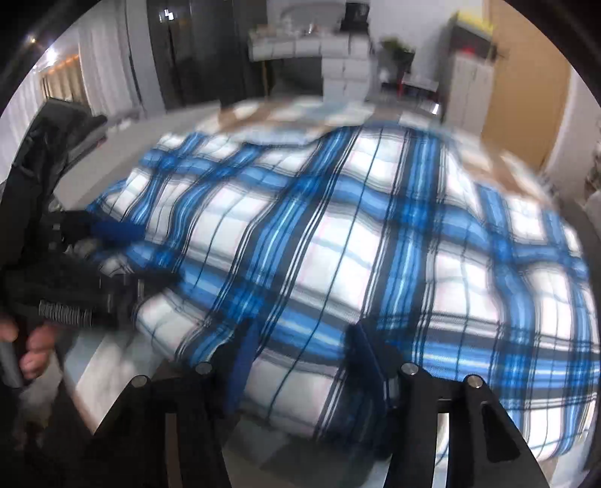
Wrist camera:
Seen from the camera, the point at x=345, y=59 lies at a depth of 46.1 inches.
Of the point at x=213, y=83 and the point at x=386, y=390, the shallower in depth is the point at x=386, y=390.
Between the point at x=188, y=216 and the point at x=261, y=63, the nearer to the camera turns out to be the point at x=188, y=216.
